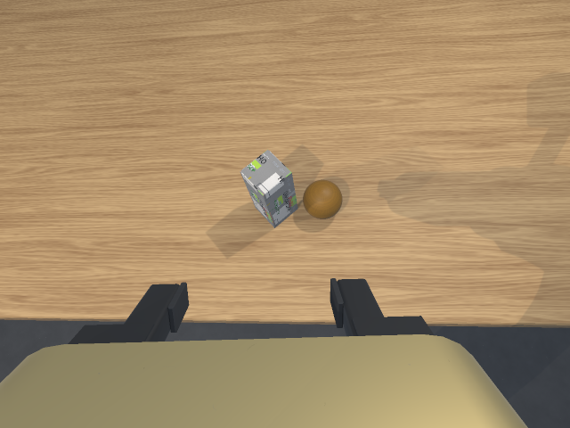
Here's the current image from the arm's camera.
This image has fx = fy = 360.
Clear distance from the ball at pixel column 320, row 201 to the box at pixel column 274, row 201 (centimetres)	0.9
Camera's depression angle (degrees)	66
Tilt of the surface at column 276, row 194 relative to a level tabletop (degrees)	90
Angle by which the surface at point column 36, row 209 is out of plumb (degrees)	90
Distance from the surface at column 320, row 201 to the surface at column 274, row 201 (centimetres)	6.1
